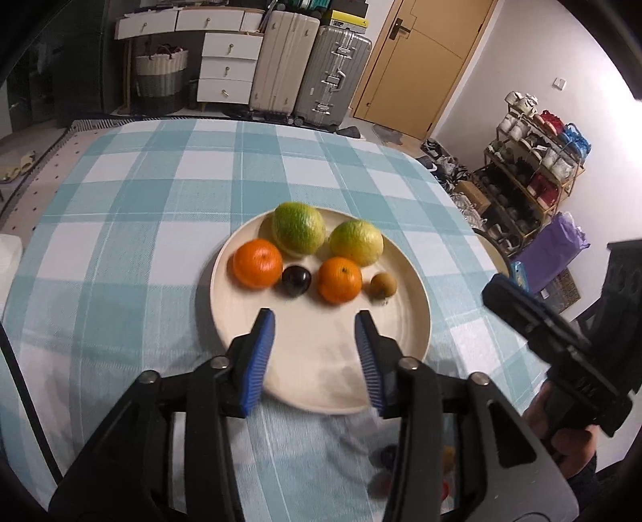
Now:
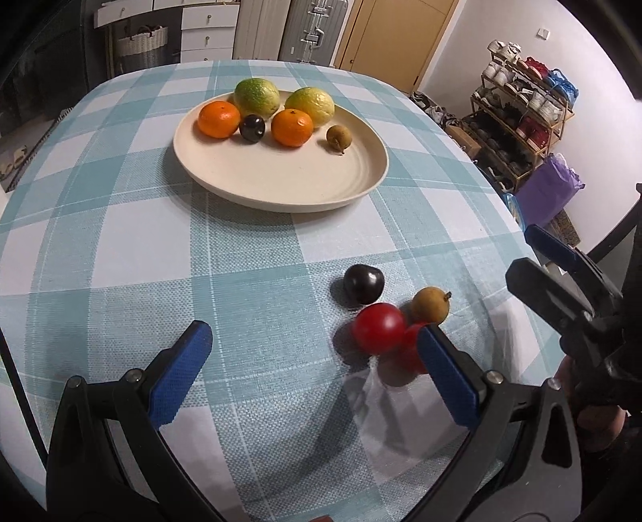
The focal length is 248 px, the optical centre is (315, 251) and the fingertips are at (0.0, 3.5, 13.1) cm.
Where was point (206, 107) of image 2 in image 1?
[243, 247]
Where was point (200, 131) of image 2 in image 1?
[237, 279]
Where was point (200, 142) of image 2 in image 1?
[237, 291]
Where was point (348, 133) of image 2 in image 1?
[394, 284]
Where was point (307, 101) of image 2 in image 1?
[358, 246]
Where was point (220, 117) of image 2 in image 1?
[260, 266]
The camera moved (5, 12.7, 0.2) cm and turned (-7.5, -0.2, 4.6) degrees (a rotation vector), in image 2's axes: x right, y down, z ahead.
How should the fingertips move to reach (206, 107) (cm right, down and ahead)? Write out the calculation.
In image 1: (243, 247)
Lens distortion: too large to triangulate
Depth by eye ~ 20.9 cm
Right of the camera ~ -11.5 cm
Down from the camera ~ -15.2 cm
From the fingertips = (right, down, depth) - fingertips = (-11.5, -15.2, 20.9) - (0.0, 3.5, 13.1) = (-11.5, -18.7, 7.8) cm
If I closed now, would that point be between the fingertips? no
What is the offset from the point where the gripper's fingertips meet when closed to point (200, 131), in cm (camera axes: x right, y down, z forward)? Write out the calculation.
In image 1: (237, 279)
Lens distortion: too large to triangulate
Depth by eye ~ 22.5 cm
Right of the camera ~ -12.5 cm
Down from the camera ~ -13.0 cm
From the fingertips = (right, down, depth) - fingertips = (-12.5, -13.0, 22.5) - (0.0, 3.5, 13.1) = (-12.5, -16.5, 9.4) cm
If I closed now, would that point be between the fingertips? no
